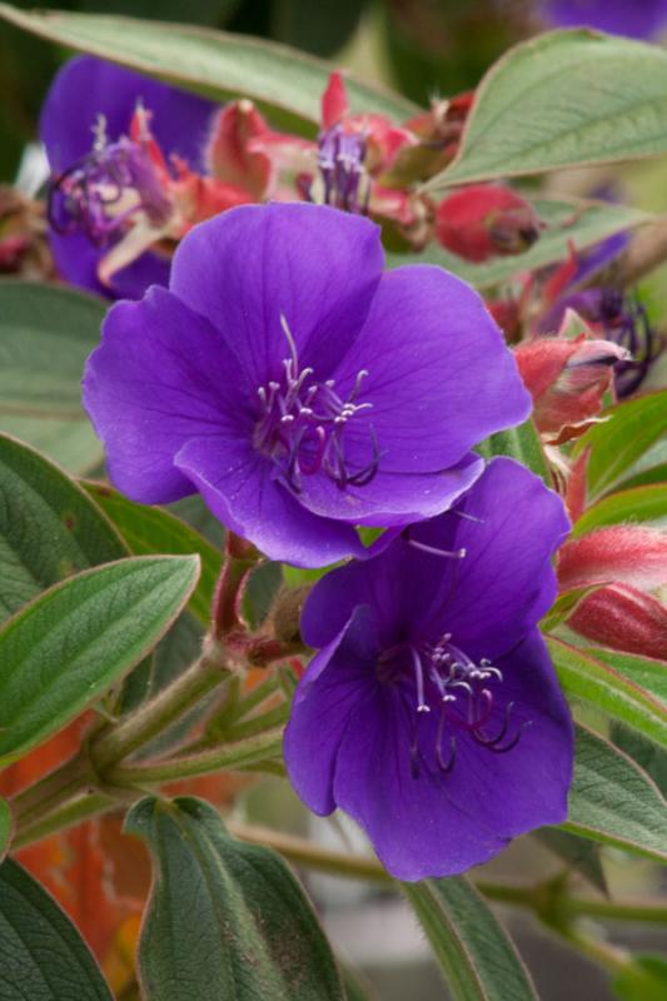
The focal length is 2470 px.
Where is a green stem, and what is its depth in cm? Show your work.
Position in the image: (200, 761)
Edge pixels: (108, 781), (282, 742)
Size in pixels = √((282 − 108)² + (781 − 742)²) = 178 px
Real size ≈ 3.2 cm
Distance from the camera = focal length × real size / size in pixels = 2470 × 3.2 / 178 = 44.4 cm
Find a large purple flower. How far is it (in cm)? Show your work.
Position in the image: (302, 381)
Edge pixels: (88, 373), (527, 396)
Size in pixels = √((527 − 88)² + (396 − 373)²) = 440 px
Real size ≈ 7.5 cm
Distance from the camera = focal length × real size / size in pixels = 2470 × 7.5 / 440 = 42.1 cm
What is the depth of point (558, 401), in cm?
42.6
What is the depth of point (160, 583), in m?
0.408
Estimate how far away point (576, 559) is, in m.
0.425
